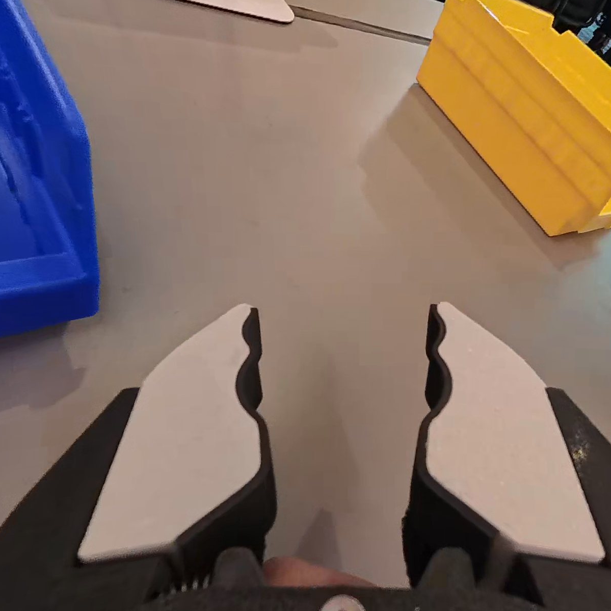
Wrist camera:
Measured from the camera, the farther of pixel x=7, y=15 and pixel x=287, y=375 is pixel x=287, y=375.
Pixel x=309, y=0 appears at a camera distance of 55 cm.
Looking at pixel x=316, y=33 and pixel x=262, y=92, the one further back is pixel x=316, y=33.
